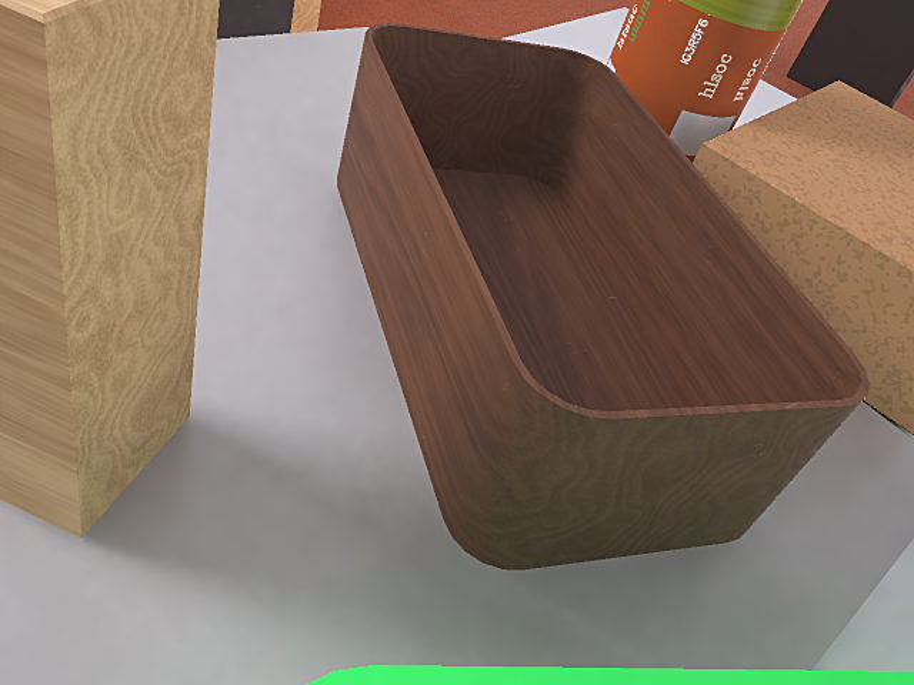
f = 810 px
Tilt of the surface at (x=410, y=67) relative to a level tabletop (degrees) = 90
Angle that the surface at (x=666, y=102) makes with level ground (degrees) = 90
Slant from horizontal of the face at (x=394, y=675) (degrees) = 0
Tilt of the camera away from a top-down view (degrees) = 49
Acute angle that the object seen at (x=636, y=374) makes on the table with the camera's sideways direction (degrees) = 73
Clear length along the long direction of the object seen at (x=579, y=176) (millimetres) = 189
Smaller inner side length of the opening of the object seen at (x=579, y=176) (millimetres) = 99
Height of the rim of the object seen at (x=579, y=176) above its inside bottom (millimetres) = 60
